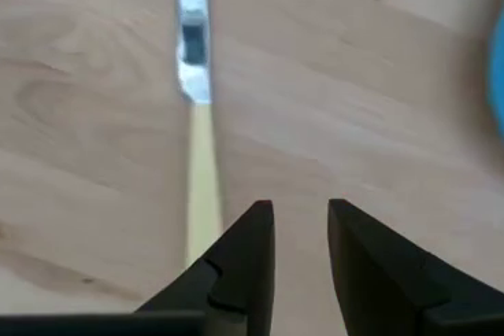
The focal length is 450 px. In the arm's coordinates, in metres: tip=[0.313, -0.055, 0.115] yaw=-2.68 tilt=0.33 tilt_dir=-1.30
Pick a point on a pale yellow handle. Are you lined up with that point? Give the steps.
Pale yellow handle: at (204, 165)
Spot straight below the gripper: (259, 166)
Gap right in the picture ≈ -0.030 m
Gap up in the picture ≈ 0.001 m
Picture right, in the arm's axes = (cos(yaw), sin(yaw)) = (cos(-2.68), sin(-2.68)) = (-0.895, -0.445)
Picture up, in the arm's axes = (-sin(yaw), cos(yaw)) = (0.445, -0.895)
Move = gap right × picture right + gap up × picture up = -0.030 × (-0.895, -0.445) + 0.001 × (0.445, -0.895) = (0.027, 0.012) m
Target = tip + move = (0.313, -0.055) + (0.027, 0.012) = (0.340, -0.043) m
Length of the move = √(0.027² + 0.012²) = 0.030 m
Lined up (within 0.02 m)? 0.030 ≥ 0.02, so no
